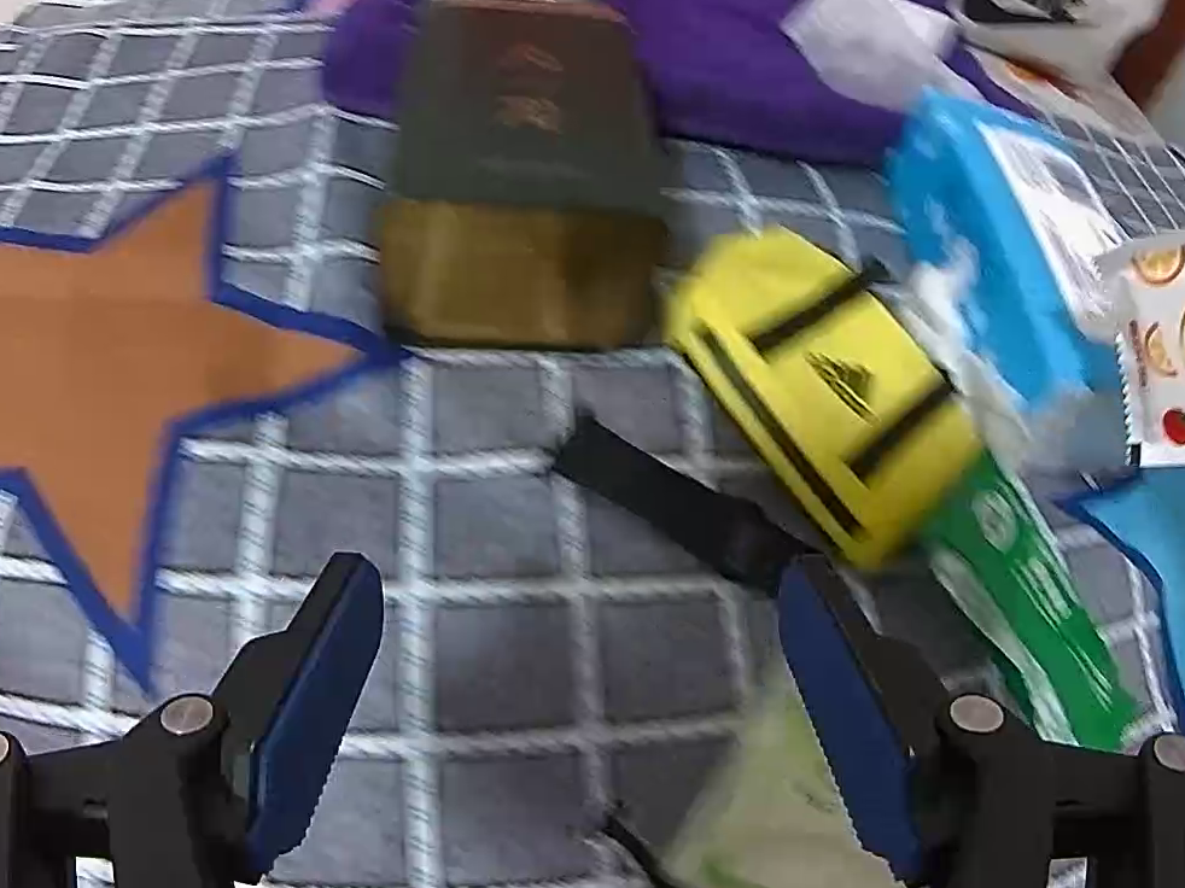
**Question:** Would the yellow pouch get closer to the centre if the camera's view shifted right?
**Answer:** yes

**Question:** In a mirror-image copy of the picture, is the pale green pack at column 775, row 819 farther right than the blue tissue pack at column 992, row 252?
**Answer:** yes

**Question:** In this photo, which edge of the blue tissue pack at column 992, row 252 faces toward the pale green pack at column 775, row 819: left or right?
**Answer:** left

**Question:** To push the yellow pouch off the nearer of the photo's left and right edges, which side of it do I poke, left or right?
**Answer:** left

